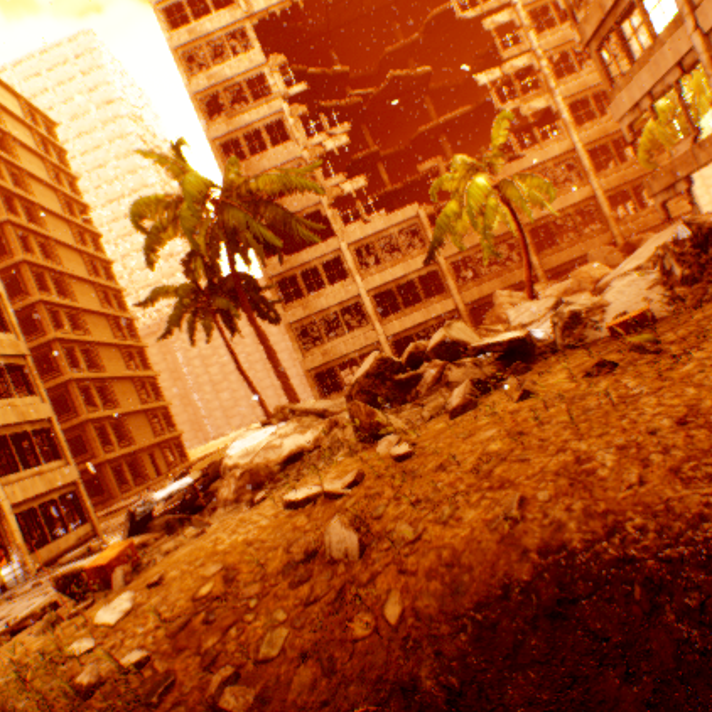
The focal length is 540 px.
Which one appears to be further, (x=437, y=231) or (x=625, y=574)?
(x=437, y=231)

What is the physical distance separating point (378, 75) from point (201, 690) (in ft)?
141

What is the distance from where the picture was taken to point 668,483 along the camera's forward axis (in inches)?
157

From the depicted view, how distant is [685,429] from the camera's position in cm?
436

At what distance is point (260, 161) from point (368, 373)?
84.2ft

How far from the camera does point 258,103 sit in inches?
1290

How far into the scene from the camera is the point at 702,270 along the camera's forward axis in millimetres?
7067

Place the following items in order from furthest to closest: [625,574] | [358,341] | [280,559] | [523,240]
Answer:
[358,341] > [523,240] > [280,559] > [625,574]

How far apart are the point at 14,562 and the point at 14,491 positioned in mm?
2530

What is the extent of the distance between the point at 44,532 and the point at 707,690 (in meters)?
23.2

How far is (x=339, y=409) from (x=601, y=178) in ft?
91.3

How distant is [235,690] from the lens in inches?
165

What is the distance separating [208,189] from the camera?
20.1 m

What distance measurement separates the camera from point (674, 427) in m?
4.45

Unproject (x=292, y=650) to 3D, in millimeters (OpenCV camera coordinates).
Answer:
(-519, 2411, 4373)

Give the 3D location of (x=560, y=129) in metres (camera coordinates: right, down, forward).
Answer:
(12.17, -13.46, 32.37)

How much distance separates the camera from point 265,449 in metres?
10.7

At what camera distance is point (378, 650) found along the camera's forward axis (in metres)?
3.96

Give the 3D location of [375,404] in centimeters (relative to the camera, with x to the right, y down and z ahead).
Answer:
(35, 88, 972)

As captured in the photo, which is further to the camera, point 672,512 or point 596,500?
point 596,500

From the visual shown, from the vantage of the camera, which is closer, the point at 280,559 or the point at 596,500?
the point at 596,500

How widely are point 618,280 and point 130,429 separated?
41554 millimetres

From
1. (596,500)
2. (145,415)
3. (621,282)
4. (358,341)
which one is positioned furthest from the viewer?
(145,415)
